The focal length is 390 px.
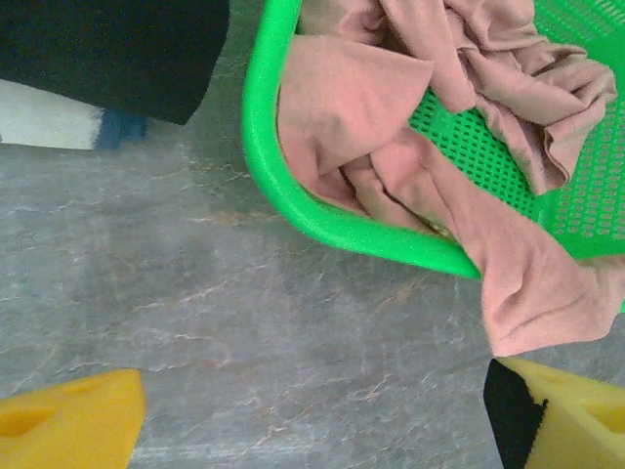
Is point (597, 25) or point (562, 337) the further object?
point (597, 25)

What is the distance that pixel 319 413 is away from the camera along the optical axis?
0.303 m

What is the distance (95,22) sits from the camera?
0.140 metres

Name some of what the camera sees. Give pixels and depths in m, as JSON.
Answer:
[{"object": "black shirt", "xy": [108, 50], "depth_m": 0.147}, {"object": "blue-and-white patterned shirt", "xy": [59, 126], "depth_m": 0.191}, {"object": "grey tabletop", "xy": [196, 323], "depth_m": 0.261}]

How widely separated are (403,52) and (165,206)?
0.641 ft

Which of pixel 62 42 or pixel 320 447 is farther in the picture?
pixel 320 447

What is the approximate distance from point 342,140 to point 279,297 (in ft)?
0.398

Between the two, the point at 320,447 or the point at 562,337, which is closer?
the point at 562,337

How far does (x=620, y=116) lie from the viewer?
35.2 centimetres

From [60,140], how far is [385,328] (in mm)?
265

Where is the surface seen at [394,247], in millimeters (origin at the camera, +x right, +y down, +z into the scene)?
(46, 7, 205)

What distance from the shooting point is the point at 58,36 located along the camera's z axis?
0.137 metres

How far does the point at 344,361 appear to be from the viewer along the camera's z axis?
309 millimetres

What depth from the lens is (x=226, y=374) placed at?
10.66 inches

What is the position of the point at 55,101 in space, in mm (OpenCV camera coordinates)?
(-120, -64, 180)

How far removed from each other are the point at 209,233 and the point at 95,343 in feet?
0.321

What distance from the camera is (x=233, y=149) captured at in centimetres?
26.5

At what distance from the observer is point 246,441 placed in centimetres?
27.9
